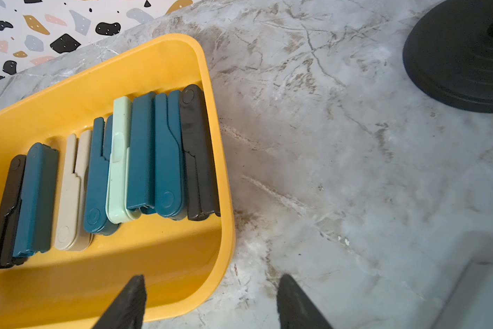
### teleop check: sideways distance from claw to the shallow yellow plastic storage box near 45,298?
Roughly 19.6 cm left.

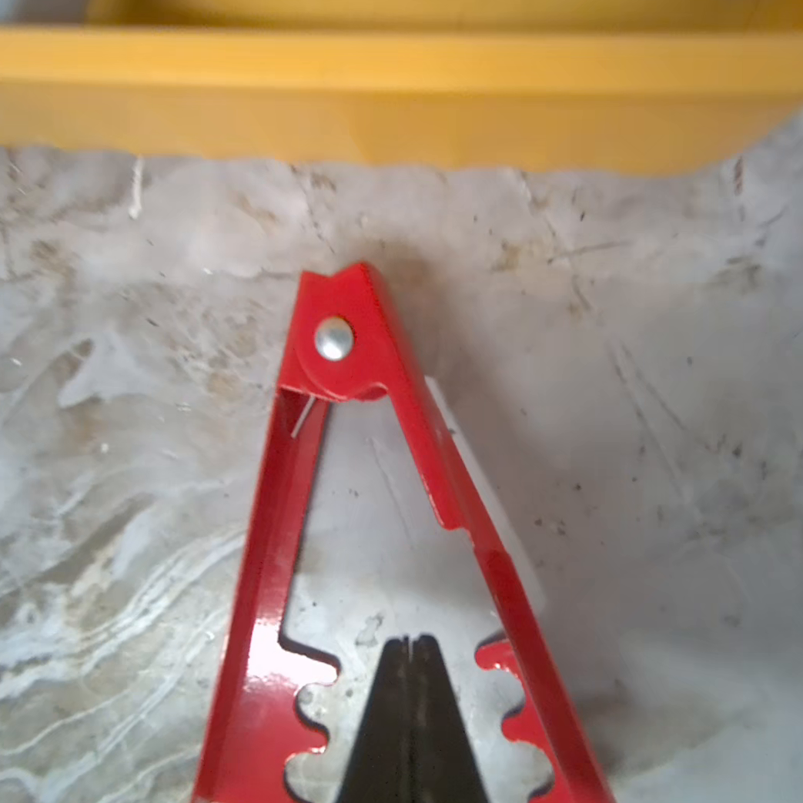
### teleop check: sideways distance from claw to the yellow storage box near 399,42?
Roughly 0.3 cm left.

